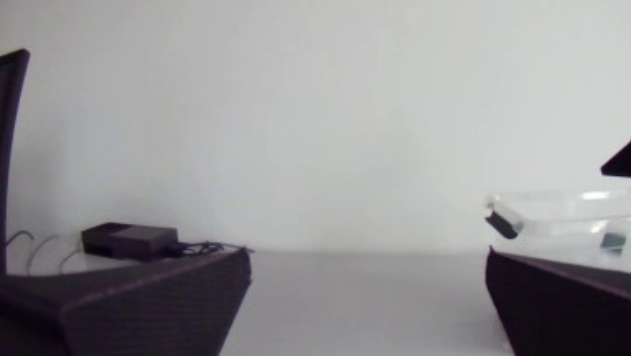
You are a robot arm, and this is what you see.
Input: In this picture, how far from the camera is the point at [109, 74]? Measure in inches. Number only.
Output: 35.8
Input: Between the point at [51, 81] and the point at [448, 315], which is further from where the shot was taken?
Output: point at [51, 81]
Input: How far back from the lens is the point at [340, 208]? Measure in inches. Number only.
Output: 32.2
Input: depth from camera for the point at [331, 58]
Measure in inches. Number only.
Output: 30.7
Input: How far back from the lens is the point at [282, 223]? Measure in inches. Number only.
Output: 33.5
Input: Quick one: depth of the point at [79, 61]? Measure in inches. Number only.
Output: 36.6
